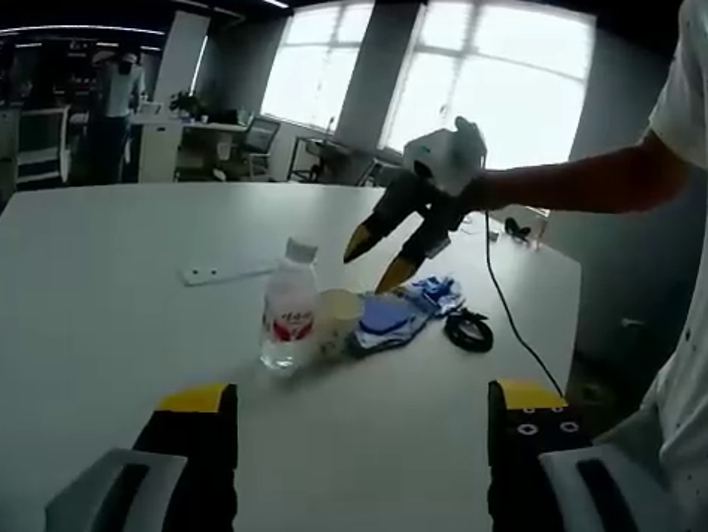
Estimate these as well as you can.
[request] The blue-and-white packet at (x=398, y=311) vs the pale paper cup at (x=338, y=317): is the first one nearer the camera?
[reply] no
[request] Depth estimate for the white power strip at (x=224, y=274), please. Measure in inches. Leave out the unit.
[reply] 21.3
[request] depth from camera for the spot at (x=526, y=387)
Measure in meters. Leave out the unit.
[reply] 0.094
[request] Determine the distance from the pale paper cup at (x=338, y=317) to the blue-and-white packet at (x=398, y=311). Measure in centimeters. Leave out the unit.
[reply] 20.2
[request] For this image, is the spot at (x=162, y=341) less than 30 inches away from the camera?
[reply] yes
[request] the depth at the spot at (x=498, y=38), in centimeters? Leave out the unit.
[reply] 199.9
